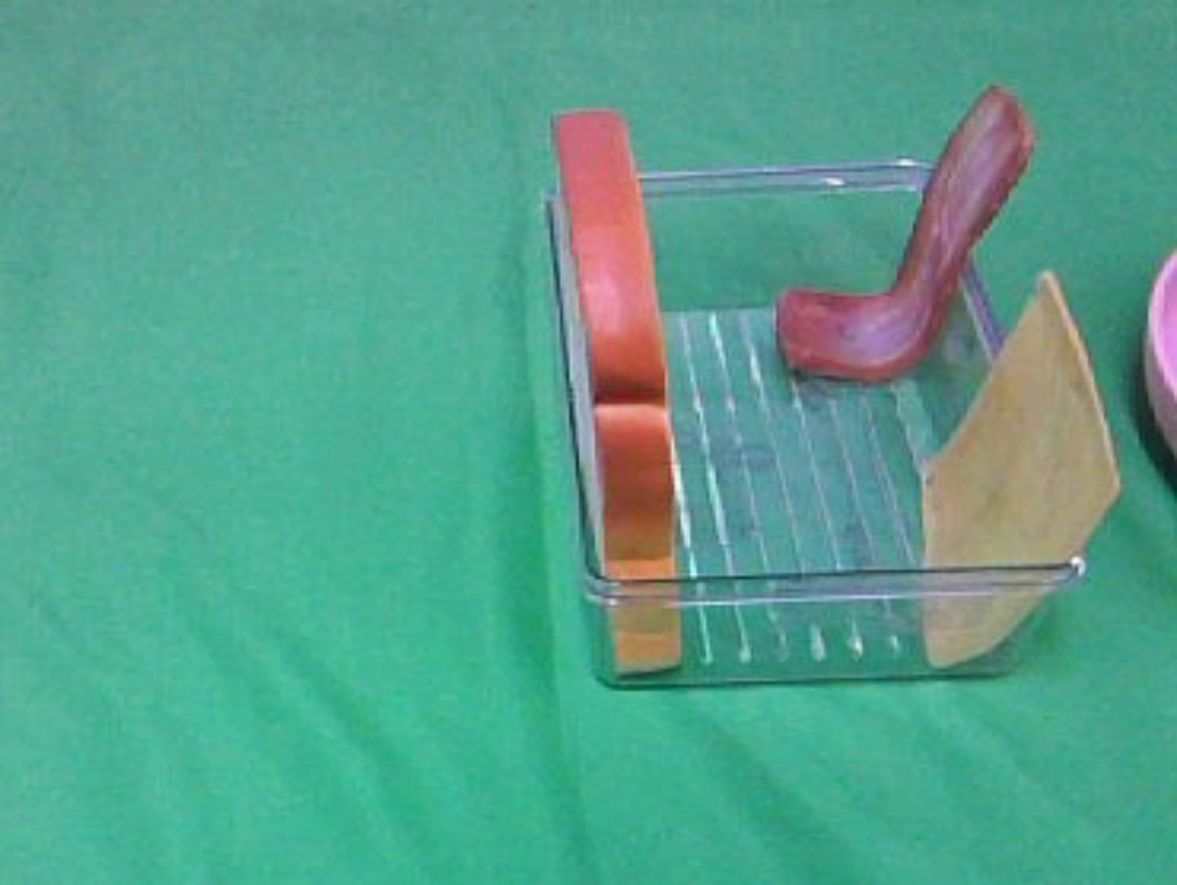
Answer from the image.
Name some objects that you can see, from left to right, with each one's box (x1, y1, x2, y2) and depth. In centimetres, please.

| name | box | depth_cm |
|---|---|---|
| clear rectangular basket | [547, 159, 1085, 688] | 49.7 |
| orange brown bar | [554, 111, 681, 672] | 39.8 |
| reddish brown curved object | [776, 86, 1034, 382] | 54.0 |

